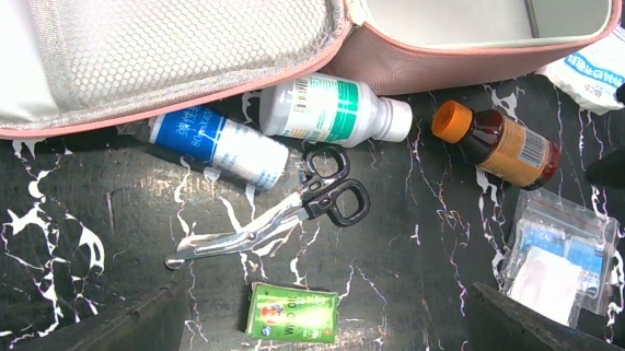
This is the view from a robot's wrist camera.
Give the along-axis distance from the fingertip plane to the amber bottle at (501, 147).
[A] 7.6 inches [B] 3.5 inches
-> A
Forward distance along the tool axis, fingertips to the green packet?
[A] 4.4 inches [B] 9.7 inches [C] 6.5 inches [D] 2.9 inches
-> D
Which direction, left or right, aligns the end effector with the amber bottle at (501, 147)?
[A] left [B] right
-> B
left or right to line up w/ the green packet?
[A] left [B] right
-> A
